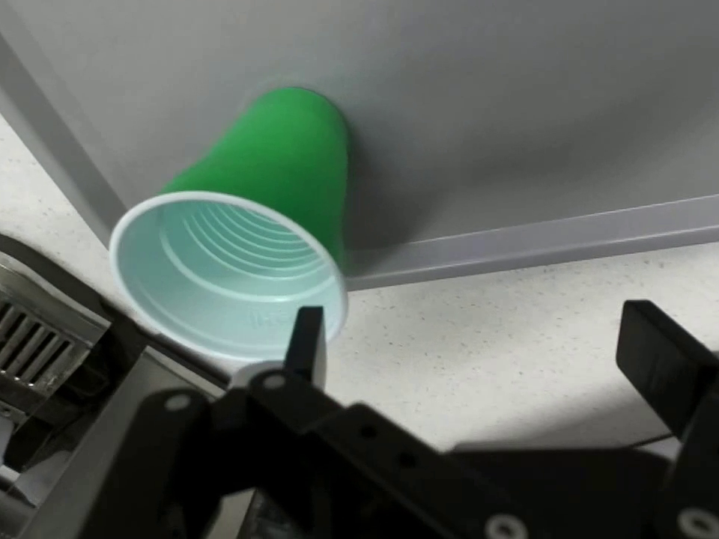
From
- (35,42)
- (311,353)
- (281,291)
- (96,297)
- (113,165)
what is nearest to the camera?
(311,353)

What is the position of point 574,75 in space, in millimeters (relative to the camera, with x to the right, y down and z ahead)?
(101, -92, 255)

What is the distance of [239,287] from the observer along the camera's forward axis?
0.850 feet

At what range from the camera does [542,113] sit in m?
0.270

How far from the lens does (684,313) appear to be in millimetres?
349

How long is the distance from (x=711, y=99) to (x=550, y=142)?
73 millimetres

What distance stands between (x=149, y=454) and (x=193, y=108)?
0.242 meters

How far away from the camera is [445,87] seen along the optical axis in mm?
268

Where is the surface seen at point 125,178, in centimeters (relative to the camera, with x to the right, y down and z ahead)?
(-14.3, -5.6, 33.6)

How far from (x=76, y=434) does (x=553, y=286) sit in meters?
0.392

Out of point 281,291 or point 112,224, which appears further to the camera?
point 112,224

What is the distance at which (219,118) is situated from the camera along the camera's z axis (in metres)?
0.298

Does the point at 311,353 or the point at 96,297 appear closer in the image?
the point at 311,353

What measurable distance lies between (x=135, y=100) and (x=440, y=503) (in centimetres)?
28.8

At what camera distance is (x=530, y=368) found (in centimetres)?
40.8

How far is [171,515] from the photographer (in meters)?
0.083

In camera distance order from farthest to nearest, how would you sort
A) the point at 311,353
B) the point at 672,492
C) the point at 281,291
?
the point at 281,291, the point at 311,353, the point at 672,492

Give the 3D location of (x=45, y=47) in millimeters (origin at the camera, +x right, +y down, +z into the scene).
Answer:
(-162, -115, 285)

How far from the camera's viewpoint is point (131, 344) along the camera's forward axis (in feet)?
1.389

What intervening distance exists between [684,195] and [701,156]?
2.4 centimetres

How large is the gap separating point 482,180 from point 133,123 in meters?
0.198

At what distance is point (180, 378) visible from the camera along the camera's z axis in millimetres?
428

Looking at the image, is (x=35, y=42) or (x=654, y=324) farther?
(x=35, y=42)
